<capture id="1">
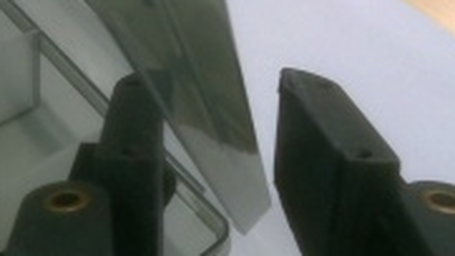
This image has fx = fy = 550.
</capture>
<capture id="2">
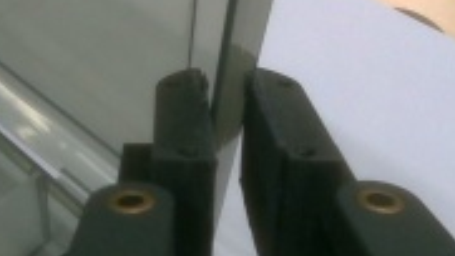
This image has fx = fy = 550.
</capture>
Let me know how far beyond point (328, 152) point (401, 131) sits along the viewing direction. ~17.1 cm
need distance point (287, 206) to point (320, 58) ~20.0 cm
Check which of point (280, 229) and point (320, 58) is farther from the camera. Point (320, 58)
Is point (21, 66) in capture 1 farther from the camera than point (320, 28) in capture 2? No
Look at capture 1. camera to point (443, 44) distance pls ~31.1 cm
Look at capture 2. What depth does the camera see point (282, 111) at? ~9.2 cm
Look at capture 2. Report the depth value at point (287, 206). ~8.0 cm
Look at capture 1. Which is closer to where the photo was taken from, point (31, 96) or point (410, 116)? Point (31, 96)
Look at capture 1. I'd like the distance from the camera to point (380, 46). ~29.7 cm
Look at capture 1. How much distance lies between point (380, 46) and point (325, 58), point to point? ~3.8 cm
